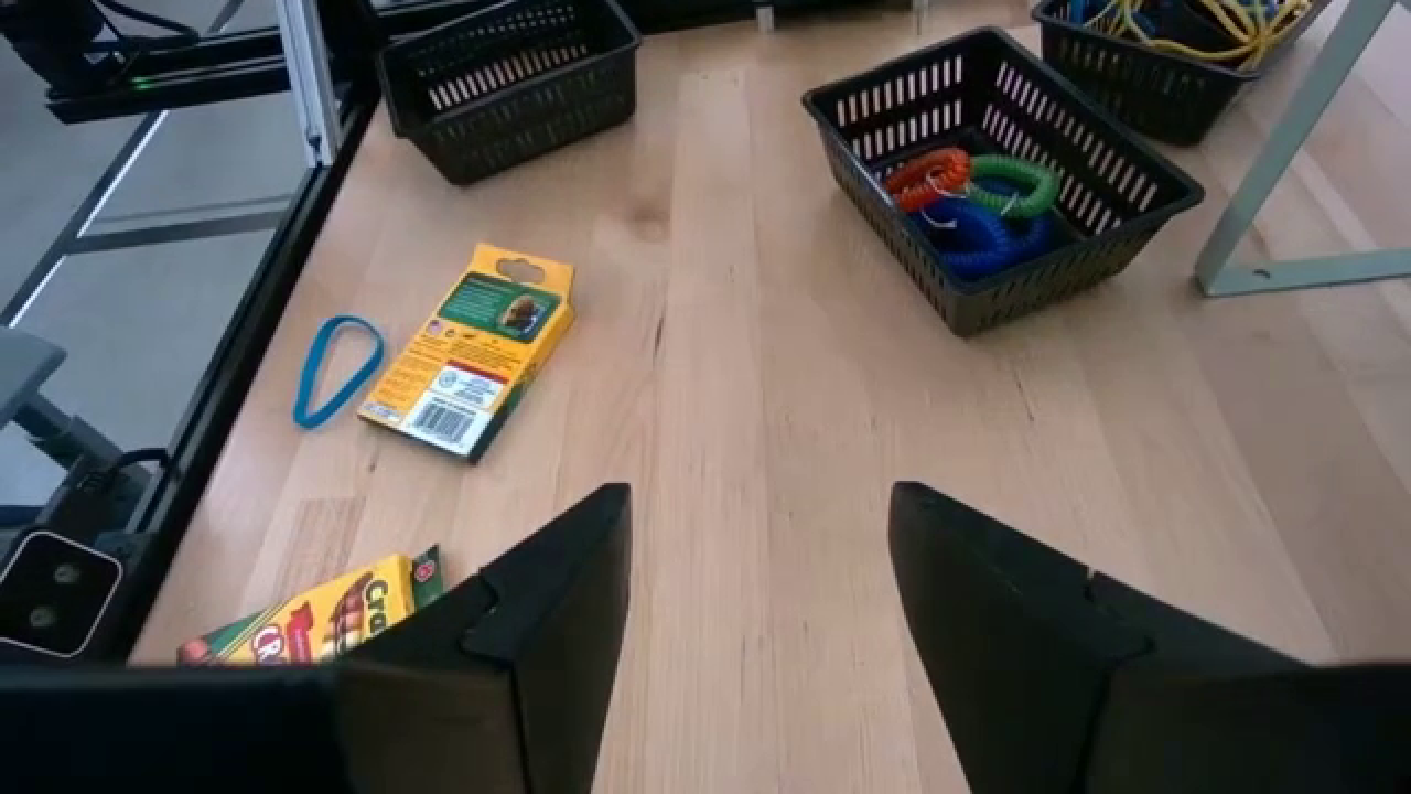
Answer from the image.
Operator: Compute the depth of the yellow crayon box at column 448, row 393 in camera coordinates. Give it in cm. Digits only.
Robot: 34.8
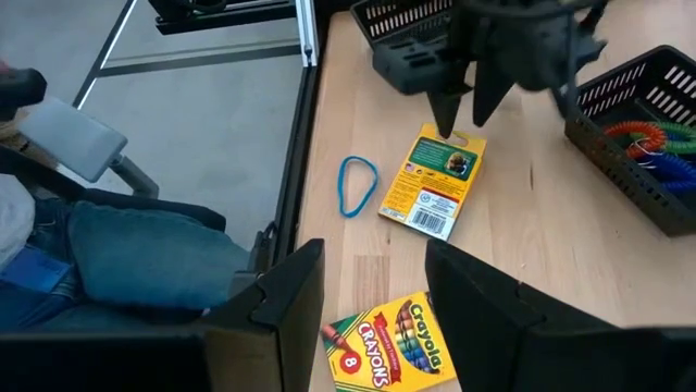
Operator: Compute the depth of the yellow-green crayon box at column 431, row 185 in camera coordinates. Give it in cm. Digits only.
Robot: 35.0
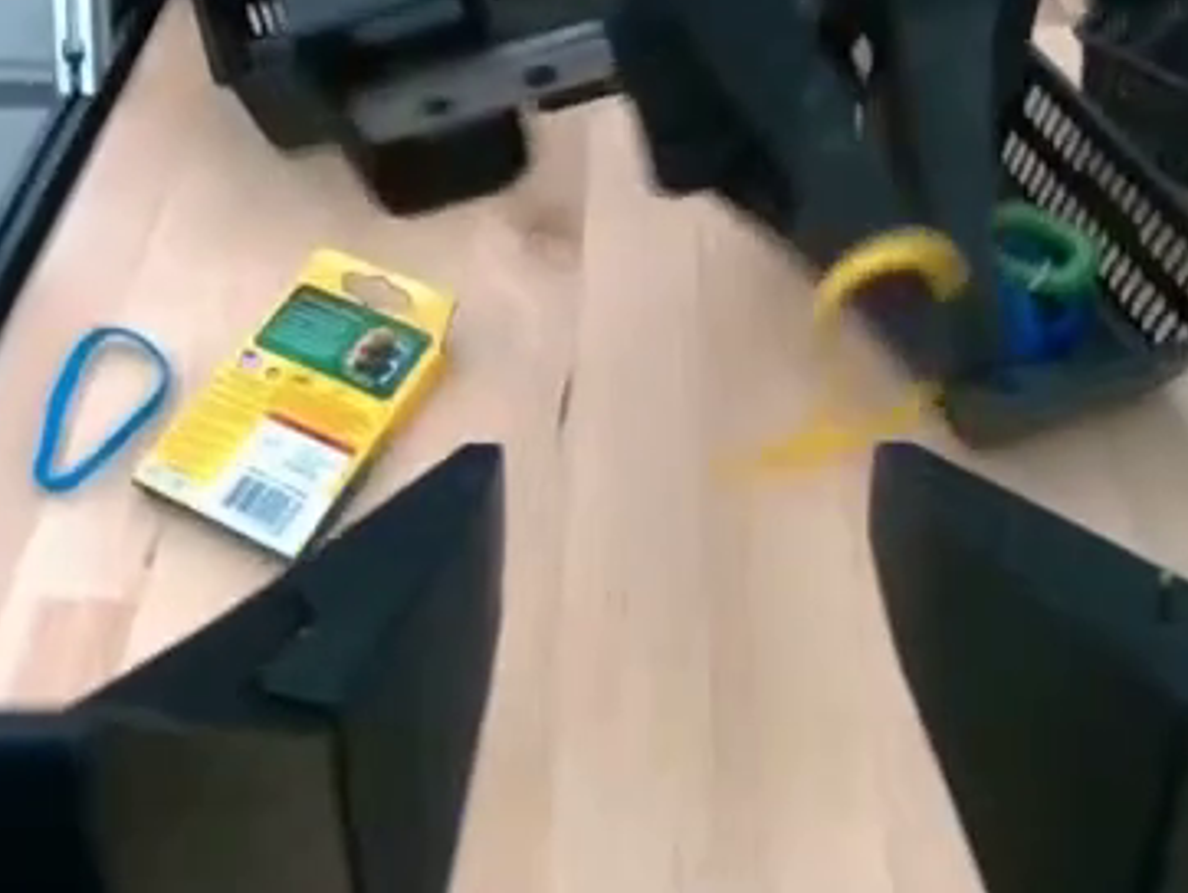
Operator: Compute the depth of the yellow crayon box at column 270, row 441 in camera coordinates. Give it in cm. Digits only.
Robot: 37.6
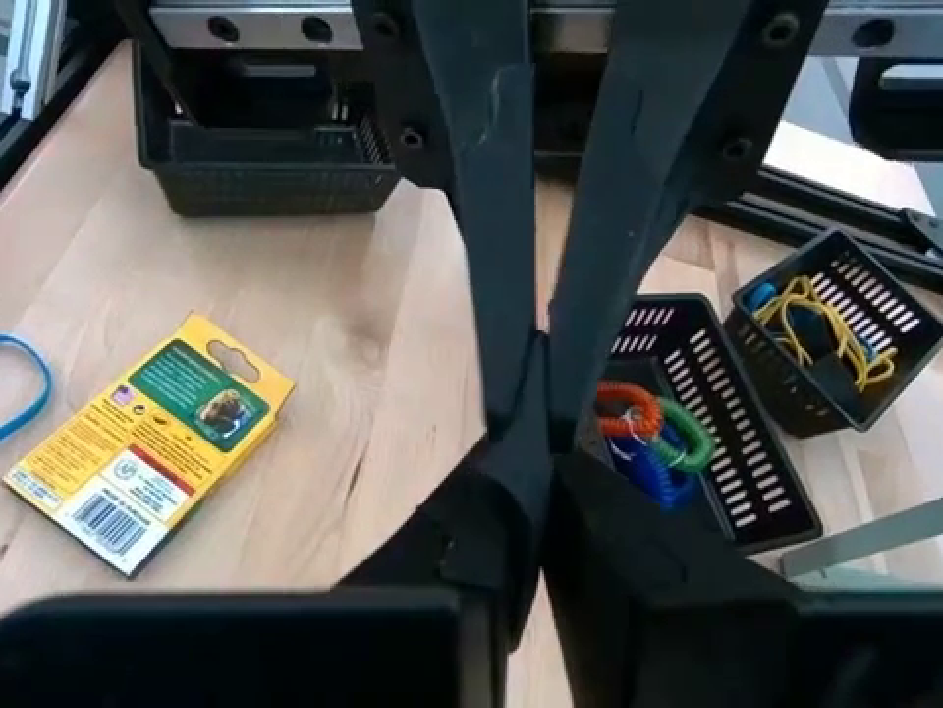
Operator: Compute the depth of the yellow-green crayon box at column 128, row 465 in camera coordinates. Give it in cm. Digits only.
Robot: 29.0
